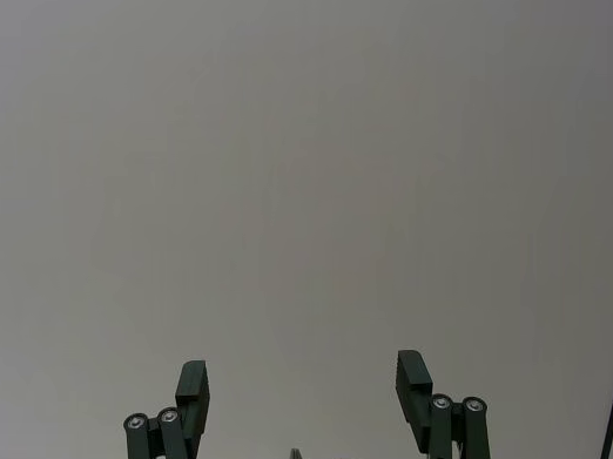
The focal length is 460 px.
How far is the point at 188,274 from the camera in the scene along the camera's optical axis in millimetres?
310

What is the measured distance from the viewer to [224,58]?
27.1 centimetres

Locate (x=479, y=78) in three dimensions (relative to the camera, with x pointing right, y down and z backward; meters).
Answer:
(0.091, -0.080, -0.247)

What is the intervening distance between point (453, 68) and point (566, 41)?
0.179 feet

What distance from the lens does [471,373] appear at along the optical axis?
0.287 m

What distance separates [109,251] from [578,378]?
30.9 centimetres

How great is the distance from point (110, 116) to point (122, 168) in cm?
3.4

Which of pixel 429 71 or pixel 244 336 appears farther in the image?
pixel 244 336

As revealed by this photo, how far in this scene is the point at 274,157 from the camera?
11.00 inches

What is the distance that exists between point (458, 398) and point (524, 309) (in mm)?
71

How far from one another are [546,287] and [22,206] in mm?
348

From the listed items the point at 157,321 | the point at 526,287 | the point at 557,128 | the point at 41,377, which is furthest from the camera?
the point at 41,377

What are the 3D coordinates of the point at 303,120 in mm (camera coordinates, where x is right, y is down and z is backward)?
(-2, -64, -271)

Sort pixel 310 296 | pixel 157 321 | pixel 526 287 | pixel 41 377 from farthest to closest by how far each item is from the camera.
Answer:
pixel 41 377 → pixel 157 321 → pixel 310 296 → pixel 526 287

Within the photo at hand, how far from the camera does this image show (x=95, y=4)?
0.278 metres

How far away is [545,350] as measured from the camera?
27.4 cm

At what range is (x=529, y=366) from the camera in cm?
27.9

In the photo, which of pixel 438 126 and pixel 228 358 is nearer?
pixel 438 126

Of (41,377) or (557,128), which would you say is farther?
(41,377)

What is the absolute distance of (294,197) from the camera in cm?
28.3

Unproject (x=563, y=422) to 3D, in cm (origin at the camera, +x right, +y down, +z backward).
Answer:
(15.6, 11.7, -28.2)

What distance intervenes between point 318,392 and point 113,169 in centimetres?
20.3

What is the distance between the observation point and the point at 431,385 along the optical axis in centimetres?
14.6
